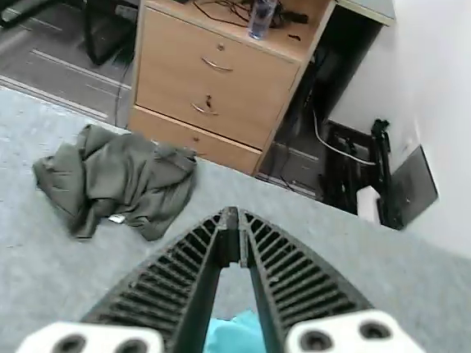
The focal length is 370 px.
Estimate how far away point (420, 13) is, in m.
1.307
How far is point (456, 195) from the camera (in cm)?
94.3
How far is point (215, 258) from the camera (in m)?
0.114
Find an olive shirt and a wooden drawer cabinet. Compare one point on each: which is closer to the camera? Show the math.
Olive shirt: at (116, 176), depth ≈ 50.8 cm
Wooden drawer cabinet: at (214, 82), depth ≈ 121.8 cm
Depths: 50.8 < 121.8
Closer to the camera: olive shirt
